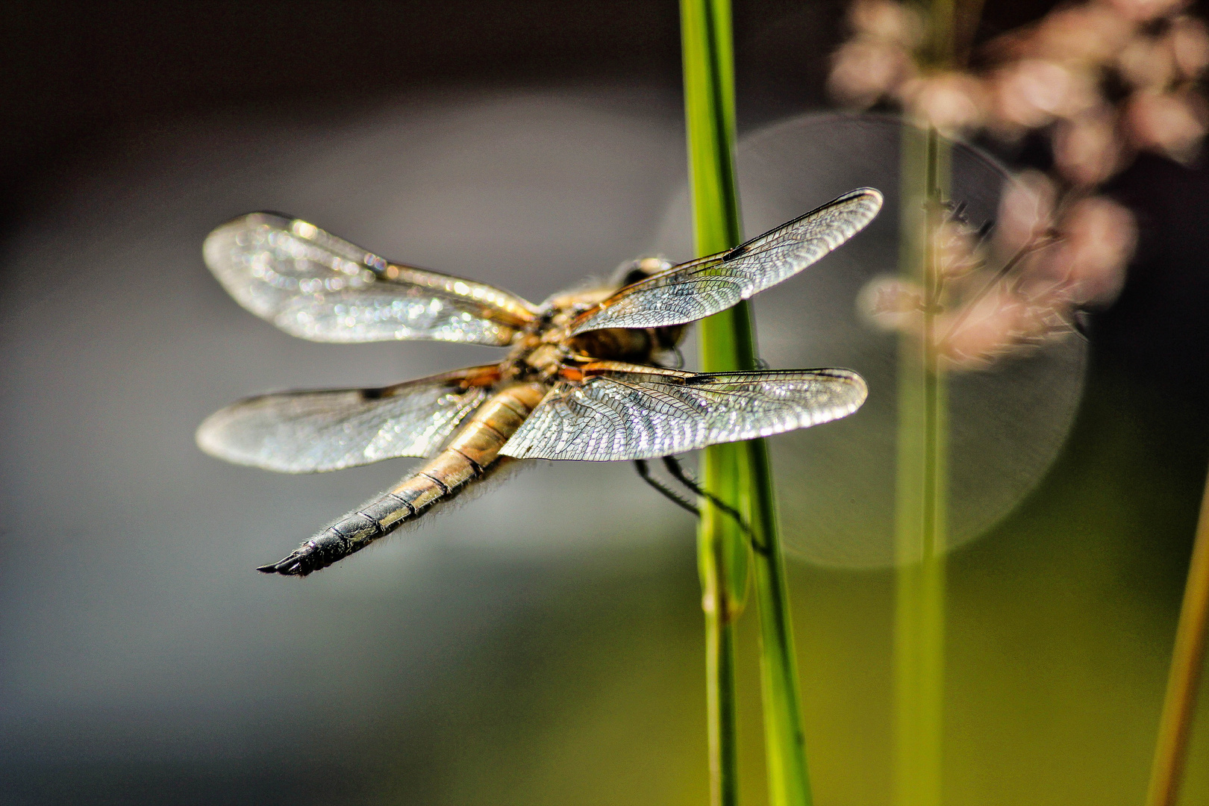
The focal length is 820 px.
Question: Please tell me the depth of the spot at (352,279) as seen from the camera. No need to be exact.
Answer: Approx. 0.09 meters

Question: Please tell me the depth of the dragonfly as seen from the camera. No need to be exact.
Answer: Approx. 0.08 meters

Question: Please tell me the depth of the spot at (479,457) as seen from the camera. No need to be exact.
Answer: Approx. 0.08 meters

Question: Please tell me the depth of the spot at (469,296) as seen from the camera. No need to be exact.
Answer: Approx. 0.09 meters

